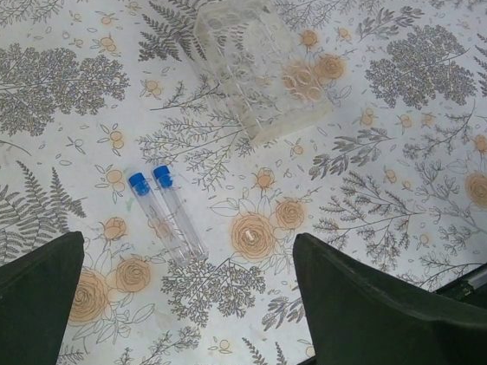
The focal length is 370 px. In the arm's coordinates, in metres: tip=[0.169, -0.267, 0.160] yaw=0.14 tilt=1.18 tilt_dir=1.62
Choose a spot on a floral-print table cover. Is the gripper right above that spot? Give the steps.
Floral-print table cover: pixel (61, 97)
Going straight down, the gripper lands at: (152, 275)
Error right in the image ≈ -0.084 m
Error up in the image ≈ 0.149 m
Image right, in the arm's axes = (cos(yaw), sin(yaw)) = (cos(0.14), sin(0.14)) = (0.990, 0.140)
Image up, in the arm's axes = (-sin(yaw), cos(yaw)) = (-0.140, 0.990)
Move = error right × image right + error up × image up = -0.084 × (0.990, 0.140) + 0.149 × (-0.140, 0.990) = (-0.104, 0.136) m
New position = tip + move = (0.169, -0.267) + (-0.104, 0.136) = (0.065, -0.131) m
Distance to move = √((-0.104)² + 0.136²) = 0.171 m
Lined up (within 0.02 m)? 0.171 ≥ 0.02, so no
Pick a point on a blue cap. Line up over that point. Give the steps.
Blue cap: pixel (161, 172)
Going straight down, the gripper lands at: (152, 275)
Error right in the image ≈ 0.004 m
Error up in the image ≈ 0.082 m
Image right, in the arm's axes = (cos(yaw), sin(yaw)) = (cos(0.14), sin(0.14)) = (0.990, 0.140)
Image up, in the arm's axes = (-sin(yaw), cos(yaw)) = (-0.140, 0.990)
Move = error right × image right + error up × image up = 0.004 × (0.990, 0.140) + 0.082 × (-0.140, 0.990) = (-0.008, 0.082) m
New position = tip + move = (0.169, -0.267) + (-0.008, 0.082) = (0.161, -0.185) m
Distance to move = √((-0.008)² + 0.082²) = 0.082 m
Already lined up (within 0.02 m)? 0.082 ≥ 0.02, so no
